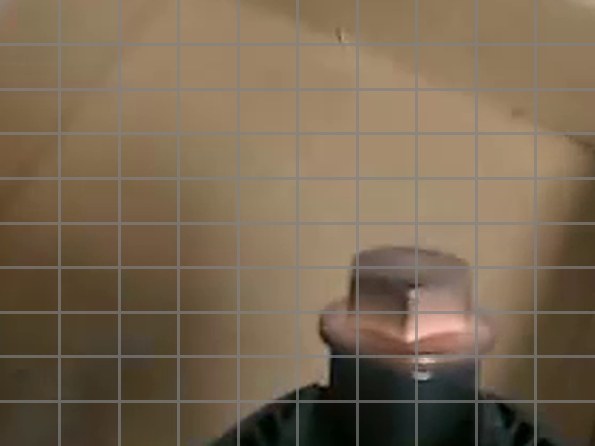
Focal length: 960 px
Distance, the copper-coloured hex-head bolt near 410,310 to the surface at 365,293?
Around 0.7 centimeters.
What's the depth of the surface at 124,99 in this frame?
Around 25.6 centimeters.
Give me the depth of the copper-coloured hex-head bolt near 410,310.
Around 10.9 centimeters.
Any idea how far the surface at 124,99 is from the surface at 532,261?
Around 11.1 centimeters.
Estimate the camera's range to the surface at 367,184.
Around 24.4 centimeters.
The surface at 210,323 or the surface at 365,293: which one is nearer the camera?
The surface at 365,293.
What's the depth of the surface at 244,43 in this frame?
Around 26.3 centimeters.
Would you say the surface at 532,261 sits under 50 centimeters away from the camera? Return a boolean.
True
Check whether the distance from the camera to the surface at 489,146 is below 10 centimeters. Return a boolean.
False
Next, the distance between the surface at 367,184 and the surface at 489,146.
Around 3.4 centimeters.
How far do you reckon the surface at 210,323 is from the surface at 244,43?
Around 7.9 centimeters.
